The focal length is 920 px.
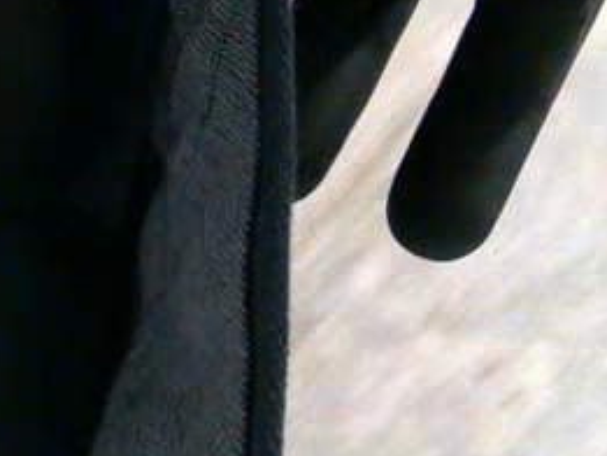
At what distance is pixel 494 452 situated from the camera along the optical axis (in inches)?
22.89

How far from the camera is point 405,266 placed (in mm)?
637

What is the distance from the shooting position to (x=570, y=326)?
61.4cm

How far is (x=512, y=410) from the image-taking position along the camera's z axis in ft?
1.94

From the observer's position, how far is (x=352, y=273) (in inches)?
25.00

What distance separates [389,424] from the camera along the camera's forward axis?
0.59 meters

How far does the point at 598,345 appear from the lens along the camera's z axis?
609mm

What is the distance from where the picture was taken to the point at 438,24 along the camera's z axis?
0.72 meters

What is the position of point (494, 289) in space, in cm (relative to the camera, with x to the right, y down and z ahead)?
(12.2, 4.0, 62.7)

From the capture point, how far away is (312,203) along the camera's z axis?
0.66 metres
